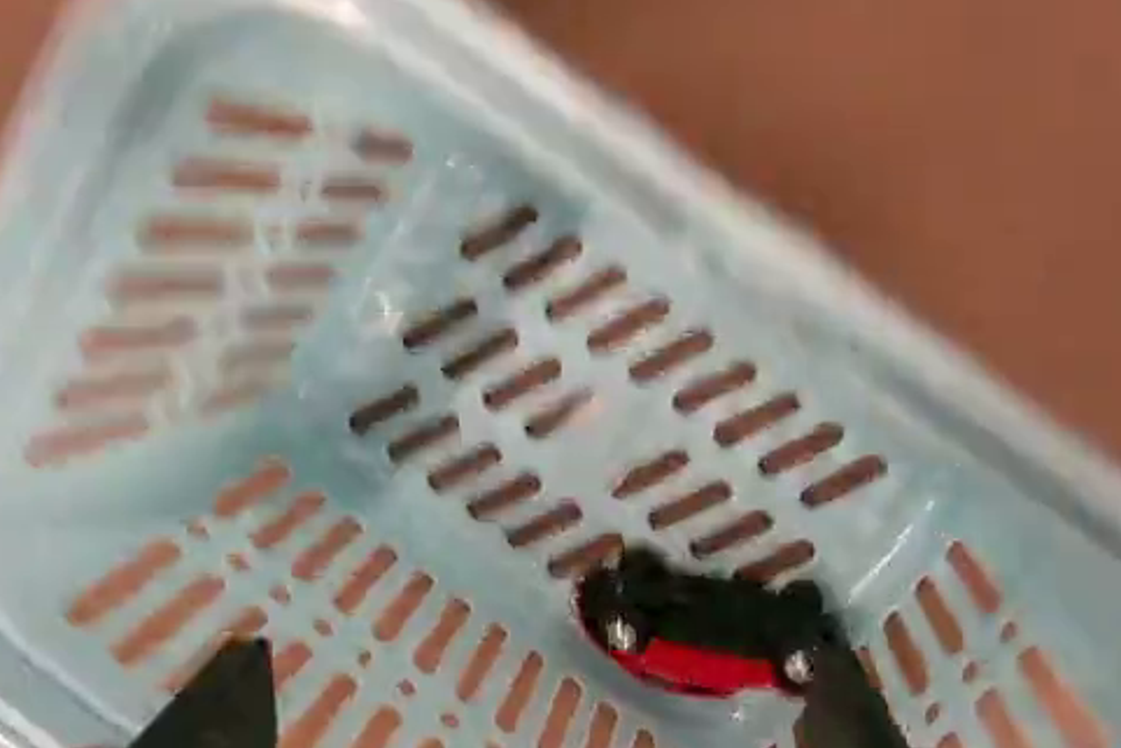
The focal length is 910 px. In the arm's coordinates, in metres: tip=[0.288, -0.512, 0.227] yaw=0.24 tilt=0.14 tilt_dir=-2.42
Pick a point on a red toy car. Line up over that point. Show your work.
Red toy car: at (711, 637)
Where the gripper would land: (652, 381)
Offset right in the picture ~ 0.028 m
Offset up in the picture ~ -0.101 m
Picture right, in the arm's axes = (cos(yaw), sin(yaw)) = (cos(0.24), sin(0.24)) = (0.971, 0.238)
Picture up, in the arm's axes = (-sin(yaw), cos(yaw)) = (-0.238, 0.971)
Move = offset right * picture right + offset up * picture up = 0.028 * (0.971, 0.238) + (-0.101) * (-0.238, 0.971) = (0.051, -0.091) m
Goal = tip + move = (0.288, -0.512) + (0.051, -0.091) = (0.339, -0.603) m
Distance to move = sqrt(0.051**2 + (-0.091)**2) = 0.104 m
Already lined up (within 0.02 m)? 0.104 >= 0.02, so no
